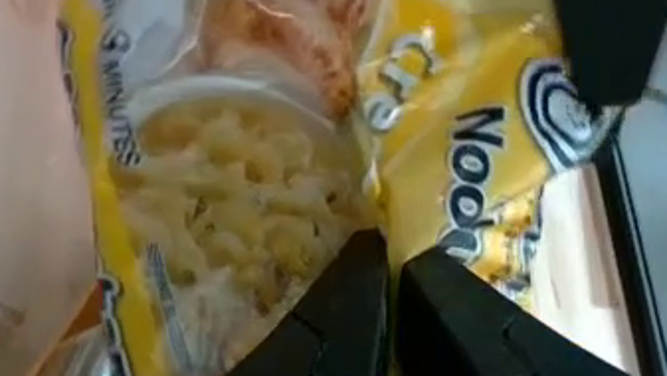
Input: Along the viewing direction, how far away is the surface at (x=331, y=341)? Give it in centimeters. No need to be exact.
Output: 7
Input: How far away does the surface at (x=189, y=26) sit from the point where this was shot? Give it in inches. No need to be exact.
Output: 4
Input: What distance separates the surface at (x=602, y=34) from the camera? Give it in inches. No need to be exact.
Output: 4
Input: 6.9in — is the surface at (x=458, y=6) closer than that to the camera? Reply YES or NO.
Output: YES
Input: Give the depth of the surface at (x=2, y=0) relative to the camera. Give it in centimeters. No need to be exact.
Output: 31
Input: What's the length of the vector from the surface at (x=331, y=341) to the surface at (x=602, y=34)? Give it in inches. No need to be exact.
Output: 3
